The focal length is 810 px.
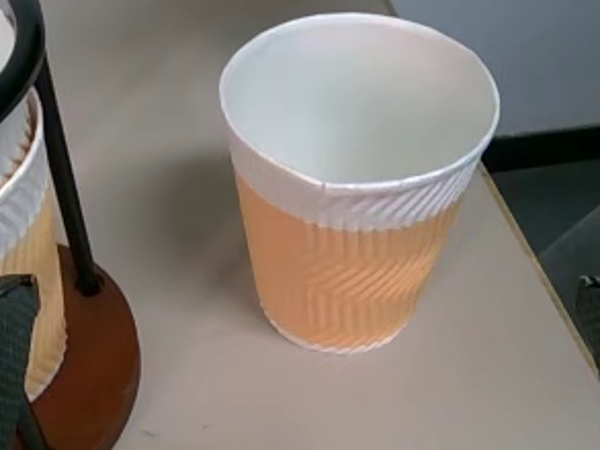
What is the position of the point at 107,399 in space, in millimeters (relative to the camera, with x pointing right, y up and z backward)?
(-55, -50, -225)

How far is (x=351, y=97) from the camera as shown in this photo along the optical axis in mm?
257

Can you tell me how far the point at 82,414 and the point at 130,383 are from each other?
0.016 metres

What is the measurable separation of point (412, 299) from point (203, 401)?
70mm

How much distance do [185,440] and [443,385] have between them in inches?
3.13

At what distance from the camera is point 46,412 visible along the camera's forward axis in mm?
221

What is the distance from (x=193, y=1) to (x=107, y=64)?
0.056 m

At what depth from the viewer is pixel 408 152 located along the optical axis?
254 mm

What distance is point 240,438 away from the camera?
23.3cm

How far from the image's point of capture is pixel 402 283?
0.753 feet

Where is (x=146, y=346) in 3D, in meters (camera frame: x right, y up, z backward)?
(-0.049, -0.039, -0.252)

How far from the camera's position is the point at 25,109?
0.167 meters

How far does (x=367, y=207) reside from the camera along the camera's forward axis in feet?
0.655

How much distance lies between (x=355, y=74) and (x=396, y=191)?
0.069 metres

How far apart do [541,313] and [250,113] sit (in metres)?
0.116

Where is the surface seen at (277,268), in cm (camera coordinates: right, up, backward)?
(-0.7, -1.3, -23.1)

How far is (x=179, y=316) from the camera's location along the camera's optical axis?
10.28 inches

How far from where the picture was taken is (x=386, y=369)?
250 mm
